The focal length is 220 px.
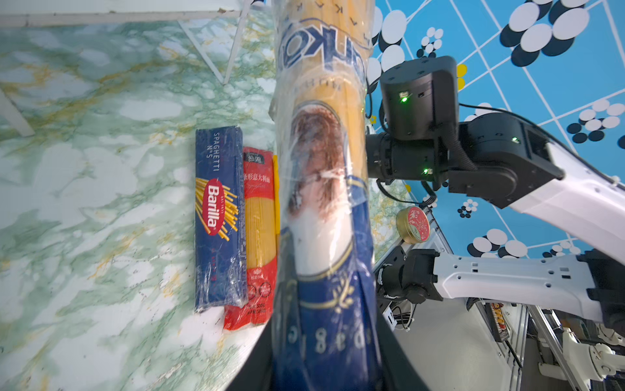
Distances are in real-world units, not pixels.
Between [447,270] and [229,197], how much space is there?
0.387 metres

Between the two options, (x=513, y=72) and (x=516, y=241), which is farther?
(x=516, y=241)

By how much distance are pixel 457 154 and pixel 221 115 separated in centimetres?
42.0

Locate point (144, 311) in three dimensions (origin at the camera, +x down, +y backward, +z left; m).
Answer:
(0.160, -0.286, 0.239)

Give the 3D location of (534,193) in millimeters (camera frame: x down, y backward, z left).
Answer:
(11, -203, -193)

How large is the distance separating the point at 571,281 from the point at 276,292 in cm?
40.5

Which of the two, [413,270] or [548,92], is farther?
[548,92]

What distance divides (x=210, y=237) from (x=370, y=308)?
1.031 feet

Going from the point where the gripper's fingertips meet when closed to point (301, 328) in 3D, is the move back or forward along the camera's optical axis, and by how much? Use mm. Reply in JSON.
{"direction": "back", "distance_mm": 38}

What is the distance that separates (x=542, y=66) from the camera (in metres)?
0.460

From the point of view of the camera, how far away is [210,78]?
1.485 feet

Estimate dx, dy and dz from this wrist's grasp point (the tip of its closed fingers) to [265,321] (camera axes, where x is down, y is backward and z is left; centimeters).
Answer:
(15.3, -24.6, 9.5)

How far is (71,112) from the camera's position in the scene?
1.023 feet

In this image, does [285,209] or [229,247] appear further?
[229,247]

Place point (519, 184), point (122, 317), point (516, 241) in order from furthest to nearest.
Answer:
1. point (516, 241)
2. point (122, 317)
3. point (519, 184)

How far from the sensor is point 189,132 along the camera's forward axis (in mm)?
393

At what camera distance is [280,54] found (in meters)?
0.097

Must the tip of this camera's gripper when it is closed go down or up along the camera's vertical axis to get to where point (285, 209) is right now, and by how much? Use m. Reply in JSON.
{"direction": "up", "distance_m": 0.043}

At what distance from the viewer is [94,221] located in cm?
28.8

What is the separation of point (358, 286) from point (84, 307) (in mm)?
376

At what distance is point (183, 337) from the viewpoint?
30.0 cm

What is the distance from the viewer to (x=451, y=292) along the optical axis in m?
0.370

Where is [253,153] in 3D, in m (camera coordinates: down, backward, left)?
(-0.049, -0.417, 0.139)

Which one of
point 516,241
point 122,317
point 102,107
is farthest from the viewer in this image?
point 516,241

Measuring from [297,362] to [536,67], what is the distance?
2.204ft

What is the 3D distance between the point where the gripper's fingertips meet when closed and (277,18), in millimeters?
125

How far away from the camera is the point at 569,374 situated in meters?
0.871
